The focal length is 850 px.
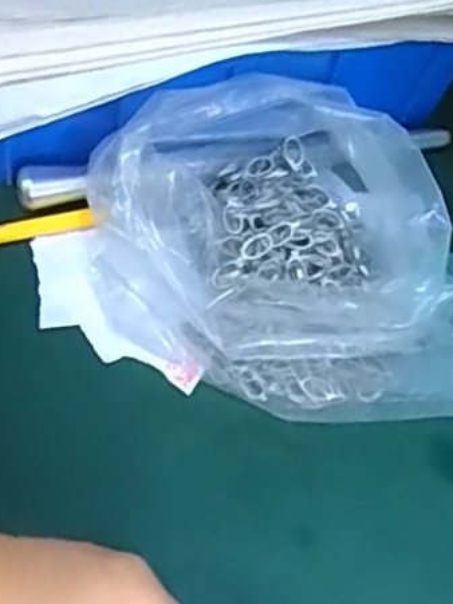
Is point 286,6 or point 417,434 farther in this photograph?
point 417,434

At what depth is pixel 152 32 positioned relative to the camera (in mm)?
341

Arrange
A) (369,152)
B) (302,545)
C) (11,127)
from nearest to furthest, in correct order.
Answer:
(11,127) → (302,545) → (369,152)

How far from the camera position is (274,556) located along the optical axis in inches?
14.02

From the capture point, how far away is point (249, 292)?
0.382m

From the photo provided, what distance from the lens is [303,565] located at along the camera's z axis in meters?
0.357

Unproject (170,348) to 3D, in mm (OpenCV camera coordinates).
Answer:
(-26, 21, 391)

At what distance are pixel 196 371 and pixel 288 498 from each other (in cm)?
6.9

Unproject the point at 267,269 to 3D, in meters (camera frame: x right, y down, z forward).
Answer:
(0.018, -0.015, 0.385)

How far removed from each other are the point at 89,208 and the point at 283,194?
9.5 cm

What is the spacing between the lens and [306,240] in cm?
39.3

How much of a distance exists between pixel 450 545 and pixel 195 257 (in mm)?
166

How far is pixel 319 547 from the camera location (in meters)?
0.363

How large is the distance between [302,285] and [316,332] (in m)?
0.022

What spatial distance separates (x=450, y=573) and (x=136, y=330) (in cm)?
17.1

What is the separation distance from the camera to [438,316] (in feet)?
1.341

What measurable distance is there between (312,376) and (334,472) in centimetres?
4.3

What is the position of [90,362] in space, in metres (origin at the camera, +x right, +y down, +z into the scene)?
(-0.062, 0.027, 0.384)

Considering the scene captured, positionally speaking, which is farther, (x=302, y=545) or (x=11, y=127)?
(x=302, y=545)

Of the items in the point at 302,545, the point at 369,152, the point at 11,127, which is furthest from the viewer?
the point at 369,152

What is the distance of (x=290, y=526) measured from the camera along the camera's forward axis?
1.196 feet

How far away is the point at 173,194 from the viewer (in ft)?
1.239
